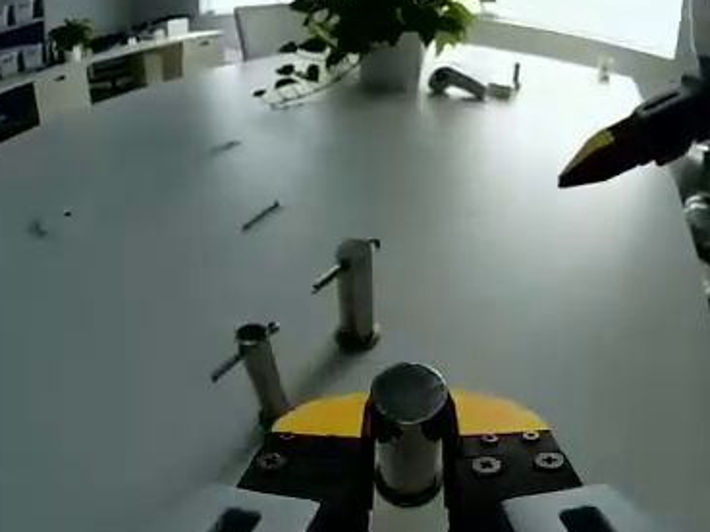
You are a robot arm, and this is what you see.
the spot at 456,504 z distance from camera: 0.067 m
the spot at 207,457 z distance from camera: 0.179 m
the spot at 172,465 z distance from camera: 0.173 m
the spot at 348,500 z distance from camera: 0.068 m
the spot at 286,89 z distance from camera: 0.790 m
